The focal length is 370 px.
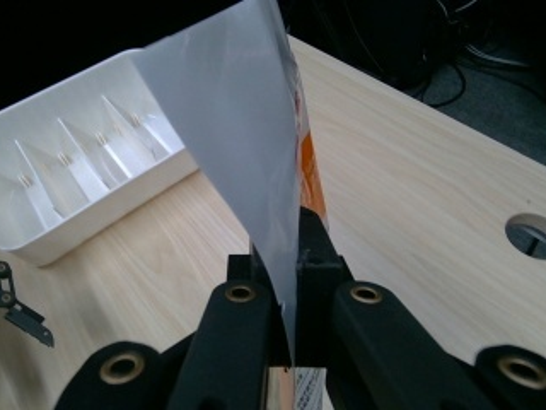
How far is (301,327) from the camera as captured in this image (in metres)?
0.079

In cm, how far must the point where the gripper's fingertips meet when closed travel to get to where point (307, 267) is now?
3.7

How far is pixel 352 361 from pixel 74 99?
0.435m

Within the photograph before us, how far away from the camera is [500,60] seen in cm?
157.2

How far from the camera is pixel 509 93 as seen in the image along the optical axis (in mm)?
1508

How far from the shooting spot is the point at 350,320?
6.5 centimetres

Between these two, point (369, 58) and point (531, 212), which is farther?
point (369, 58)

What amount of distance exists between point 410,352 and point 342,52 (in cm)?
160.3

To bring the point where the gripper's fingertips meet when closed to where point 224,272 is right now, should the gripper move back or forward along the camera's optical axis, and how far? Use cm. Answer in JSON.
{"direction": "forward", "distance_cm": 23.1}

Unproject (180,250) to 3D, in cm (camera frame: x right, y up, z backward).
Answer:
(-9.2, -4.5, -36.0)

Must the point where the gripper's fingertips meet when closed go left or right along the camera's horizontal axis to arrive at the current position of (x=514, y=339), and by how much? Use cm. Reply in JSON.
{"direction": "right", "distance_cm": 18.5}

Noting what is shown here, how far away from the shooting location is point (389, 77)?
1500mm

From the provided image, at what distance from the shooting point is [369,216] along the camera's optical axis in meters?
0.373

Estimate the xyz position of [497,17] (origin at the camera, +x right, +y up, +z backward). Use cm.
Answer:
(91.5, 76.7, -158.7)

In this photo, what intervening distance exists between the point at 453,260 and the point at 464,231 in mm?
35

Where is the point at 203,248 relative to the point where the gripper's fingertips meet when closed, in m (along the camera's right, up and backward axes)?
(-0.068, -0.036, -0.248)

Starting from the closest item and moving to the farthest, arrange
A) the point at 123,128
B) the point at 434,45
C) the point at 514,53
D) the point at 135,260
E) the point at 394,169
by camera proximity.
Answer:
the point at 135,260 < the point at 394,169 < the point at 123,128 < the point at 434,45 < the point at 514,53

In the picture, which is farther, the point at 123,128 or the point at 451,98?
the point at 451,98

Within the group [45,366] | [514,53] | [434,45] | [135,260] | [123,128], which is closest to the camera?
[45,366]

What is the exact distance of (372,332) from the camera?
2.41 inches

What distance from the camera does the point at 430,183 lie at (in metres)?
0.393

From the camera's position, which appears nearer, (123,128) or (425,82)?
(123,128)

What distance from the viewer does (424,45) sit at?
1.406m

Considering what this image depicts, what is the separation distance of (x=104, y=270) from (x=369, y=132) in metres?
0.327

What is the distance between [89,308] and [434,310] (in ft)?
0.988

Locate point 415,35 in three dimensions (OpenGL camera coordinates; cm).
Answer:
(49.0, 58.8, -132.0)

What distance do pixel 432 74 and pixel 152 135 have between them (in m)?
1.439
